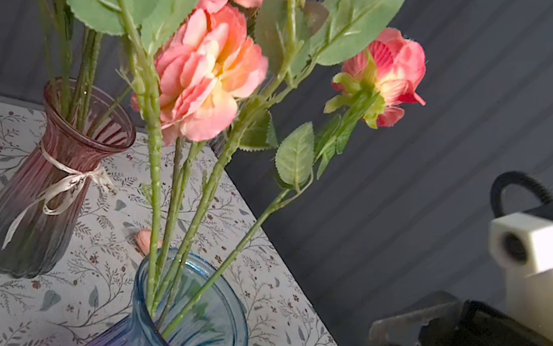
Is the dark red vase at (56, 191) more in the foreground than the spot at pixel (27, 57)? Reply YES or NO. YES
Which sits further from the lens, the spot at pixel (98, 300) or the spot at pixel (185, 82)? the spot at pixel (98, 300)
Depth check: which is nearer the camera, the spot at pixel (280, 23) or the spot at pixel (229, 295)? the spot at pixel (280, 23)
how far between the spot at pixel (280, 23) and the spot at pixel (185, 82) ~60 mm
